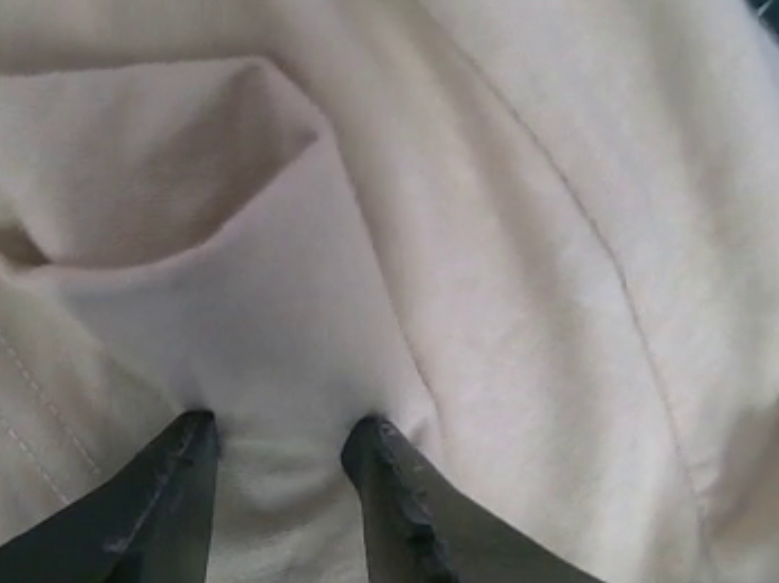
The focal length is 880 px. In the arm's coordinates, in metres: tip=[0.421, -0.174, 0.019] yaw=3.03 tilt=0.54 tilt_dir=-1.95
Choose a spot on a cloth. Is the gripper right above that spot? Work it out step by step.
Cloth: pixel (524, 202)
Spot straight below the gripper: (283, 440)
Error right in the image ~ 0.040 m
Error up in the image ~ 0.041 m
Image right, in the arm's axes = (cos(yaw), sin(yaw)) = (cos(3.03), sin(3.03)) = (-0.994, 0.111)
Image up, in the arm's axes = (-sin(yaw), cos(yaw)) = (-0.111, -0.994)
Move = error right * image right + error up * image up = 0.040 * (-0.994, 0.111) + 0.041 * (-0.111, -0.994) = (-0.044, -0.036) m
Target = tip + move = (0.421, -0.174) + (-0.044, -0.036) = (0.377, -0.210) m
Length of the move = sqrt((-0.044)**2 + (-0.036)**2) = 0.057 m
Lined up (within 0.02 m)? 0.057 >= 0.02, so no
